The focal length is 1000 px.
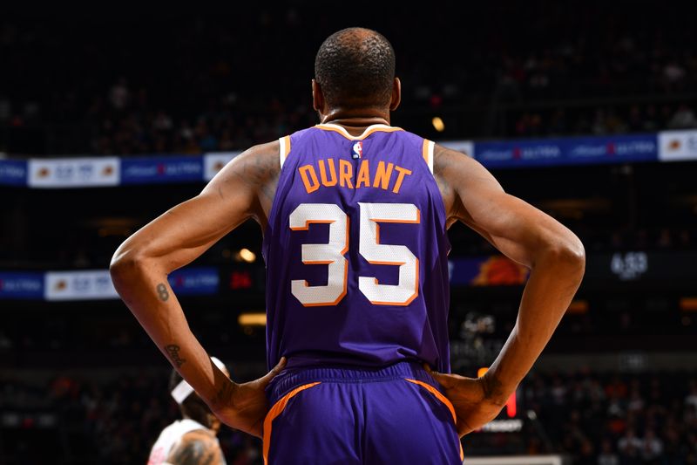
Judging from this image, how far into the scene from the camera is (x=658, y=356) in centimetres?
2430

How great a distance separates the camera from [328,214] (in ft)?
8.14

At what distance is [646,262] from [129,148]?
13366 mm

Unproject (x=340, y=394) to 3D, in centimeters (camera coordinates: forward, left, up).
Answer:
(238, 2, -39)

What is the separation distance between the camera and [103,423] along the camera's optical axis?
21578 mm

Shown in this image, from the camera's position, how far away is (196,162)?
24.9 metres

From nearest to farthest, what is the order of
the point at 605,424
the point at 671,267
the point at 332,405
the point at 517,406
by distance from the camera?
the point at 332,405 < the point at 517,406 < the point at 605,424 < the point at 671,267

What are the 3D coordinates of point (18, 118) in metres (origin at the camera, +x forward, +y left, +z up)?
(26.66, 8.79, 3.04)

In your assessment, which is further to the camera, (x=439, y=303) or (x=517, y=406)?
(x=517, y=406)

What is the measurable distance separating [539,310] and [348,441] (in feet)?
1.85

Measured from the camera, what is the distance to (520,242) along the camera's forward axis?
2412 millimetres

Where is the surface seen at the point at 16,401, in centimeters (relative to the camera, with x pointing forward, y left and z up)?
(2261, 752, -382)

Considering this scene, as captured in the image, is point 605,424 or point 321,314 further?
point 605,424

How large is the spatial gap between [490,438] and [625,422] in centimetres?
998

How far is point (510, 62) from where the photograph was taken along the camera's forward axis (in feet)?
88.8

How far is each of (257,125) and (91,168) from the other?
4.44 meters

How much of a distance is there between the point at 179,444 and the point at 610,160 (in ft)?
66.3

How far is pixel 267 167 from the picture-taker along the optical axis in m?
2.60

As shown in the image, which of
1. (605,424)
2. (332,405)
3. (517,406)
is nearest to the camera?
(332,405)

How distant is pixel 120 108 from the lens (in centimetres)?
2814

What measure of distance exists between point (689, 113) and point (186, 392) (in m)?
20.6

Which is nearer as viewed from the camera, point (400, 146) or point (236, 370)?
point (400, 146)

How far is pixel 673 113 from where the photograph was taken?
23.9m
